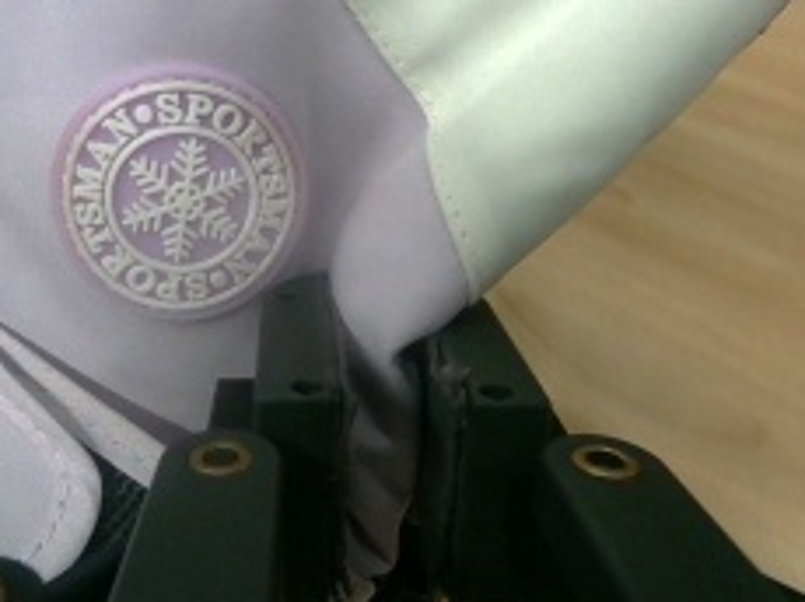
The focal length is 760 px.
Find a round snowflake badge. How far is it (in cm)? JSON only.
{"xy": [176, 159], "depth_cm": 8.3}
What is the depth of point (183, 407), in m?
0.091
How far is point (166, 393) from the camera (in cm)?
9.1
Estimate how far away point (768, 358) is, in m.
0.236
